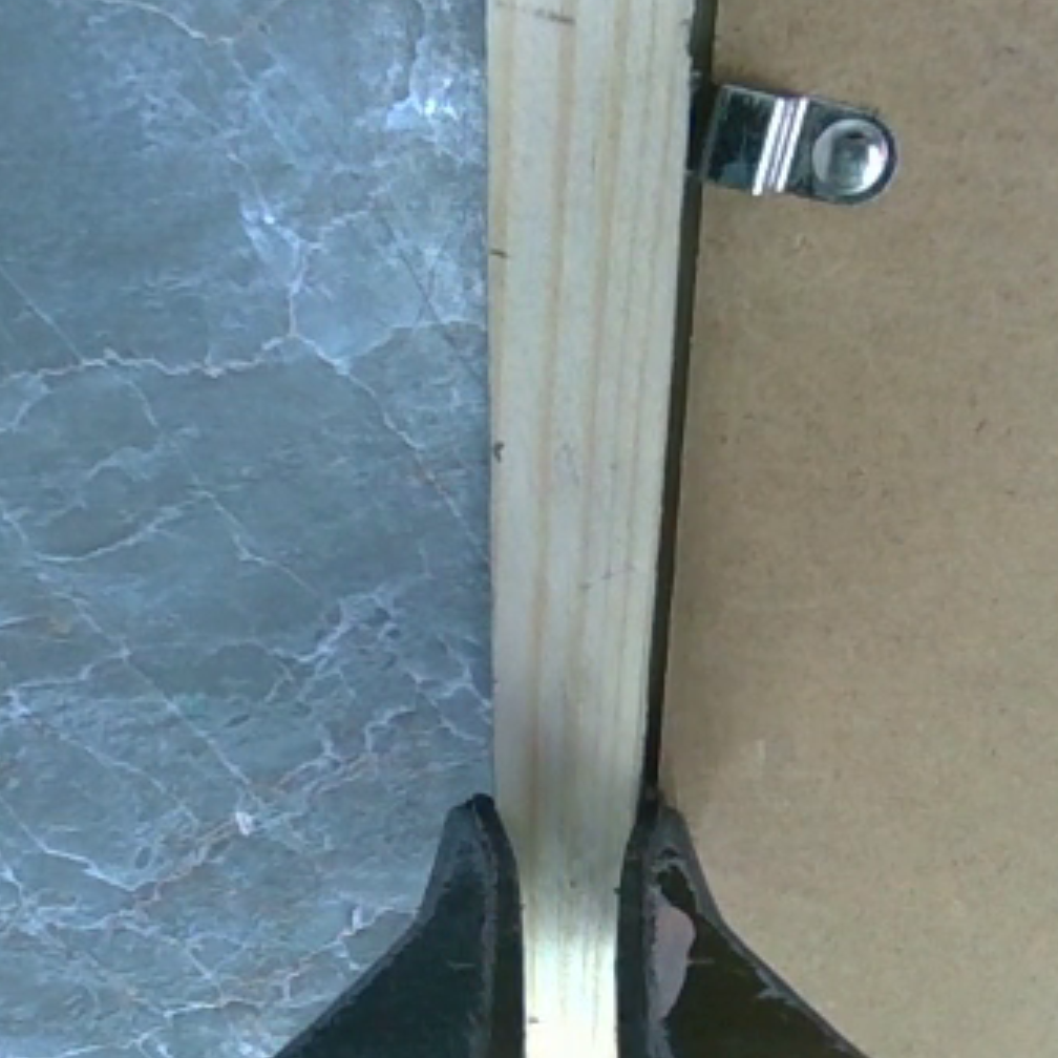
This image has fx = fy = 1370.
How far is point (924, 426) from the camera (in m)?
0.133
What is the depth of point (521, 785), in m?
0.139
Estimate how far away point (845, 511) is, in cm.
13.9
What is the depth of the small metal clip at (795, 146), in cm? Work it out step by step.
Physical size: about 1.8 cm
Opposite edges: (691, 130), (896, 163)
Size in the image = sqrt((896 - 691)^2 + (163 - 130)^2) = 208 px
Distance = focal length * physical size / size in the image = 1370 * 1.8 / 208 = 11.9 cm
